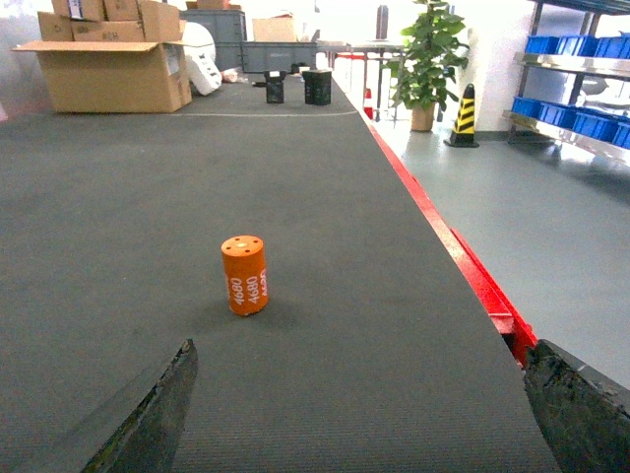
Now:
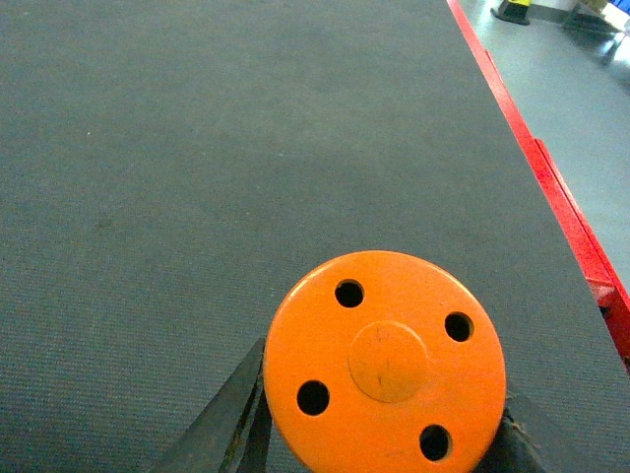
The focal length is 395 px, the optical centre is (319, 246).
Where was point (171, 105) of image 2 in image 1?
[179, 252]
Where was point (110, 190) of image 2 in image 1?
[141, 310]
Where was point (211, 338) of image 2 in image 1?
[214, 389]
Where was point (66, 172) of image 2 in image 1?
[110, 304]
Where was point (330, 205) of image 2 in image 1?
[294, 296]
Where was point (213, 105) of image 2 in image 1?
[208, 247]
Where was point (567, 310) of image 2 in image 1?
[474, 336]
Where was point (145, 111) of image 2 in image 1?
[161, 259]
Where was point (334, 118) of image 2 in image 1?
[296, 241]
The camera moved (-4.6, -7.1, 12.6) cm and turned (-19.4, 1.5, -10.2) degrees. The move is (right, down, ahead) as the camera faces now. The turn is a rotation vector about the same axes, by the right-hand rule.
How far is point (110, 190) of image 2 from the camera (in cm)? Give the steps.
Match in image 1: (141, 310)
Lens distortion: small
With the camera's turn undone = (141, 310) rotated by (19.4, -1.5, 10.2) degrees = (129, 141)
Disparity in y = 141 - 190 = -49 px
Pixels from centre = 141 - 246 = -105 px
Depth = (focal length * move down - pixels from centre * move ahead) / disparity = (395 * (-7.1) - (-105) * 12.6) / (-49) = (-2804.5 - (-1323)) / (-49) = -1481.5 / (-49) = 30.2 cm
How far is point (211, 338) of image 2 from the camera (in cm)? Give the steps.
Match in image 1: (214, 389)
Lens distortion: small
With the camera's turn undone = (214, 389) rotated by (19.4, -1.5, 10.2) degrees = (198, 230)
Disparity in y = 230 - 338 = -108 px
Pixels from centre = 230 - 246 = -16 px
Depth = (focal length * move down - pixels from centre * move ahead) / disparity = (395 * (-7.1) - (-16) * 12.6) / (-108) = (-2804.5 - (-201.6)) / (-108) = -2602.9 / (-108) = 24.1 cm
